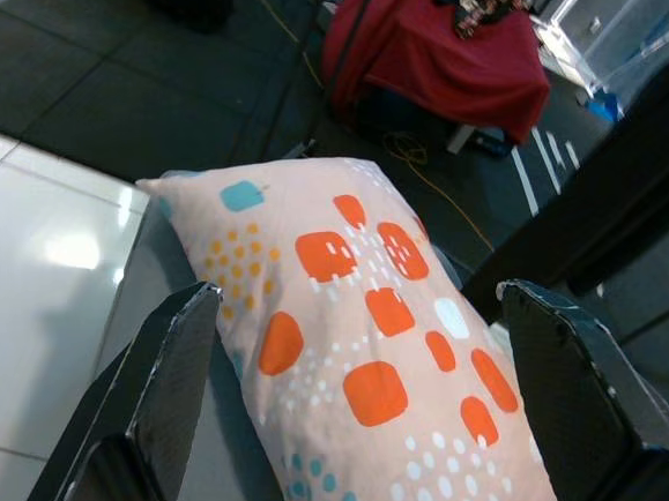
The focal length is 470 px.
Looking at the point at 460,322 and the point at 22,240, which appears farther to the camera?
the point at 22,240

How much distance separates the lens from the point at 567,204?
751mm

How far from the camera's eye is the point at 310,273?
56.2 centimetres

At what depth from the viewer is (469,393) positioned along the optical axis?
0.53m

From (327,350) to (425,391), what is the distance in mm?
112

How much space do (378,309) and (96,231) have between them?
871mm

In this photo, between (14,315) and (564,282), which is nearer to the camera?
(564,282)

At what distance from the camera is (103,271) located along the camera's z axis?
3.552 ft

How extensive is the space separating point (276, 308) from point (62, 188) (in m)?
0.93

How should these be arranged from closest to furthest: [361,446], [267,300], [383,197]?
1. [361,446]
2. [267,300]
3. [383,197]

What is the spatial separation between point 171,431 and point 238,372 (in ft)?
1.60

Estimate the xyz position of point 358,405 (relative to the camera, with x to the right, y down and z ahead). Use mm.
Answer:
(24, 155, 480)

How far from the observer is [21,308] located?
957mm

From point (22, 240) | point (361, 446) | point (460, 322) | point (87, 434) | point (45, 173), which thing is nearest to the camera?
point (87, 434)

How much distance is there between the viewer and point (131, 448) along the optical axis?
0.07 metres

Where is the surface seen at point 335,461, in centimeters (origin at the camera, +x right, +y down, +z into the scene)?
(0.1, 19.9, 45.2)

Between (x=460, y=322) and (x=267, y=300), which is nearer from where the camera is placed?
(x=267, y=300)

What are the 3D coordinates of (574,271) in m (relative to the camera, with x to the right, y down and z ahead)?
(0.399, 0.035, 0.797)

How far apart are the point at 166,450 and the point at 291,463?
16.78 inches

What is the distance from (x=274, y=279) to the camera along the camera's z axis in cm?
55.9

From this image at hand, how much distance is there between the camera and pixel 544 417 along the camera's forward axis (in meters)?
0.09

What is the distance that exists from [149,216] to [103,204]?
516 millimetres

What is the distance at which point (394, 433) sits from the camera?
46.8 centimetres
